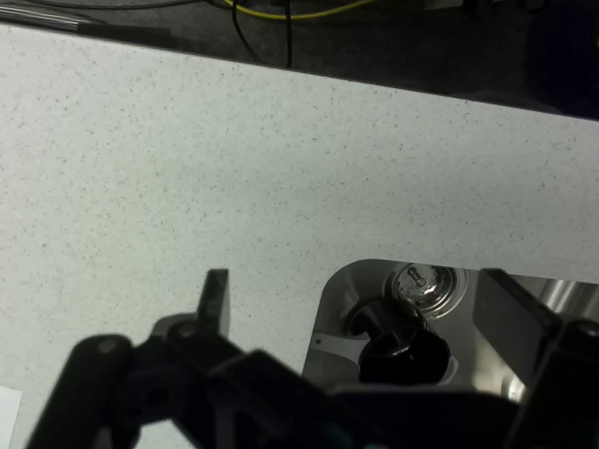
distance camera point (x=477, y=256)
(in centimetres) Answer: 44.9 centimeters
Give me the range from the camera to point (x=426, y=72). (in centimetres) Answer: 124.9 centimeters
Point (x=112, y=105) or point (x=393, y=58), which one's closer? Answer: Point (x=112, y=105)
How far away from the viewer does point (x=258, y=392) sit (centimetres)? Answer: 8.6 centimeters
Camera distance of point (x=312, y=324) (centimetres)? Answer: 45.6 centimeters
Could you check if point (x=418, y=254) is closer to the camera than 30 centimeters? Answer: No
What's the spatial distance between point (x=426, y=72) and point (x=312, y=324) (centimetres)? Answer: 99.3 centimeters
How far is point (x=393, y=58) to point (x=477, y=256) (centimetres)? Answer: 90.8 centimeters
